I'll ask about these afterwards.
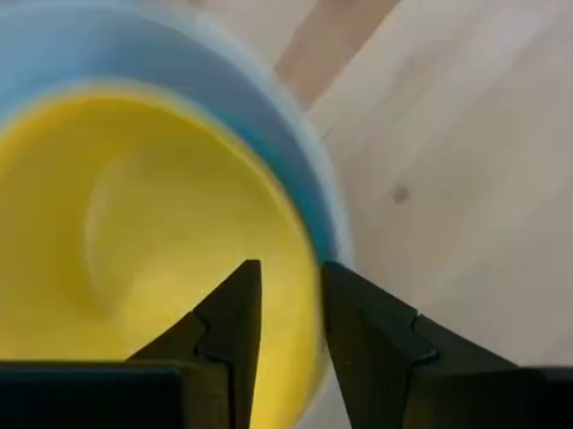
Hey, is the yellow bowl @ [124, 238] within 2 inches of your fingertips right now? No
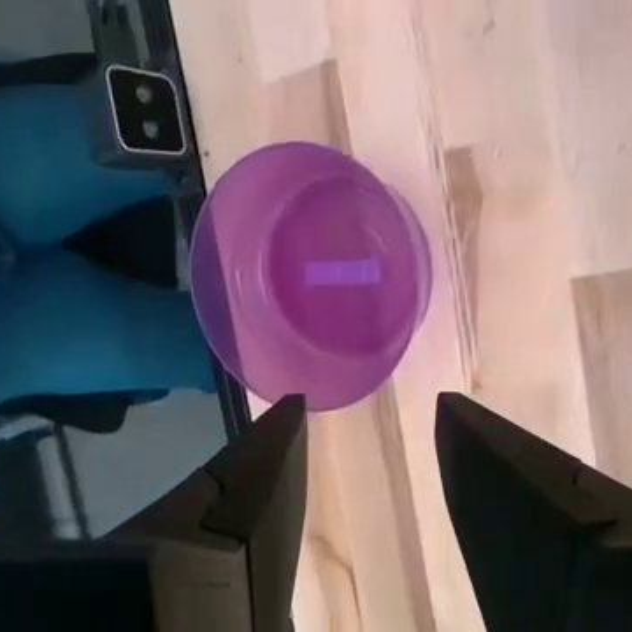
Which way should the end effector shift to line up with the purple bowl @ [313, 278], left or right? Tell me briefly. Easy: left.
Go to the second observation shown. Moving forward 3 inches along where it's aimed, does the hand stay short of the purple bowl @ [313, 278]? Yes
